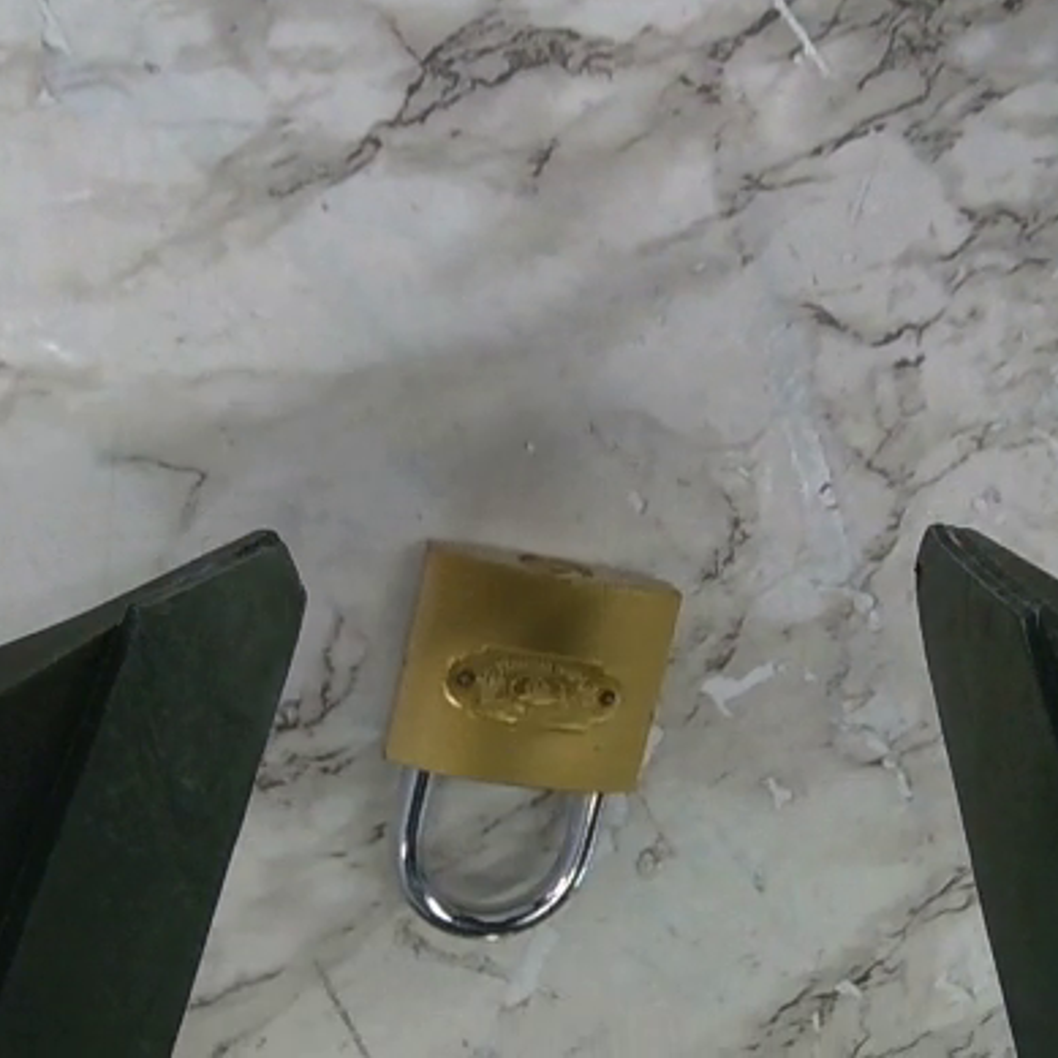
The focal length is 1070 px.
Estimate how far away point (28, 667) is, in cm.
9.2
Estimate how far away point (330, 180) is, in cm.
18.8
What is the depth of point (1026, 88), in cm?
22.1
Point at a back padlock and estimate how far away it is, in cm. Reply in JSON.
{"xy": [534, 656], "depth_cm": 18.9}
